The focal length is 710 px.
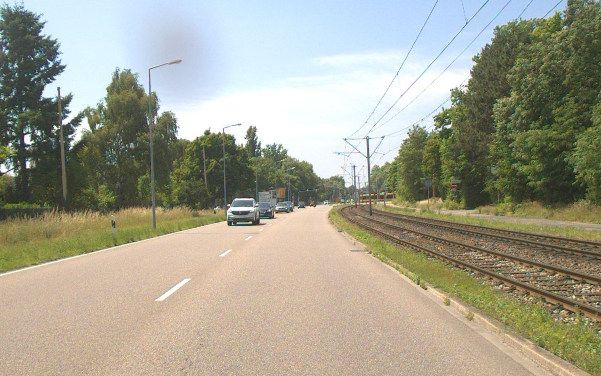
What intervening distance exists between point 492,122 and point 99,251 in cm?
4547

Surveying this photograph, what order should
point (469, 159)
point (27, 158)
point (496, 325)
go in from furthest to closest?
point (469, 159) > point (27, 158) > point (496, 325)

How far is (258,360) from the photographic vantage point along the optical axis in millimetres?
6662

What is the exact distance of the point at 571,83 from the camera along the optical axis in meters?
45.1

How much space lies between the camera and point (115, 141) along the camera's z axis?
2917 inches

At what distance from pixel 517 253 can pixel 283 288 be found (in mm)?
9215

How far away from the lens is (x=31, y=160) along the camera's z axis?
5870cm

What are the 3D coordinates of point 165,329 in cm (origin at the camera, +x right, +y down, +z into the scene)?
(-161, 161, 845)

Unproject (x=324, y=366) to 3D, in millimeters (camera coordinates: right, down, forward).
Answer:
(225, 1600, 6649)

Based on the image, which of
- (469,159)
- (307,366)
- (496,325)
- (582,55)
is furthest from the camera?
(469,159)

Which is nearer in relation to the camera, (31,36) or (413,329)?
(413,329)

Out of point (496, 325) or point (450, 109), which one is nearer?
point (496, 325)

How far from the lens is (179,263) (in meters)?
17.6

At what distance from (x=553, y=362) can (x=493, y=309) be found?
2.48m

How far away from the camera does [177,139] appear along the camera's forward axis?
72.4 metres

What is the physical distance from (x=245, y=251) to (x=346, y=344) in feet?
46.3

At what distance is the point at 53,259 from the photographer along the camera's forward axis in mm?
19656

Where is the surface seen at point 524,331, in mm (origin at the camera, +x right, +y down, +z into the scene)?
(2456, 1500, 7754)

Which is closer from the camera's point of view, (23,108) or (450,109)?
(23,108)

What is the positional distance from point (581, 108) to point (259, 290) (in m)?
38.0

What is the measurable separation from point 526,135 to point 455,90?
90.4ft

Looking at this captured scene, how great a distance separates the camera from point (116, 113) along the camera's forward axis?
72.2 meters

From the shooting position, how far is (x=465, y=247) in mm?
22150
